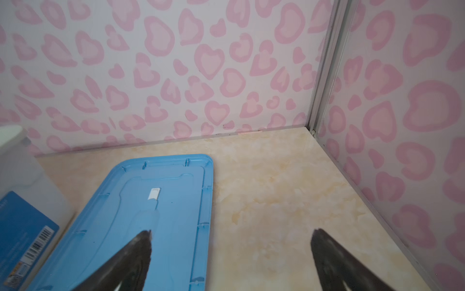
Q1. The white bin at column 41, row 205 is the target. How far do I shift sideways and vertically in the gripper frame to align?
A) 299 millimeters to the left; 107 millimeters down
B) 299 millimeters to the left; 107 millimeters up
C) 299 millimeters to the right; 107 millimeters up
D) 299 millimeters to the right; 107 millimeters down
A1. A

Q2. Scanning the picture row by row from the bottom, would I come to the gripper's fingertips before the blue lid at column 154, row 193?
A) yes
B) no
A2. A

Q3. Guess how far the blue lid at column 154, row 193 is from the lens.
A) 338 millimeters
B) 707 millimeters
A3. A

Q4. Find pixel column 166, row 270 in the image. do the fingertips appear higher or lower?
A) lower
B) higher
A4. B

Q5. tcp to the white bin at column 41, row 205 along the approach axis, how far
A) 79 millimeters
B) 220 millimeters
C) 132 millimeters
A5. C

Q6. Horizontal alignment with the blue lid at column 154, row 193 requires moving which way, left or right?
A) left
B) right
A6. A

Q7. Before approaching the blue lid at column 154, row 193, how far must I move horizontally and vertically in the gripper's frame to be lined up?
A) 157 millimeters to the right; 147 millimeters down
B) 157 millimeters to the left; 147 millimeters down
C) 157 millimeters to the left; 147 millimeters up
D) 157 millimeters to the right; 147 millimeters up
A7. B

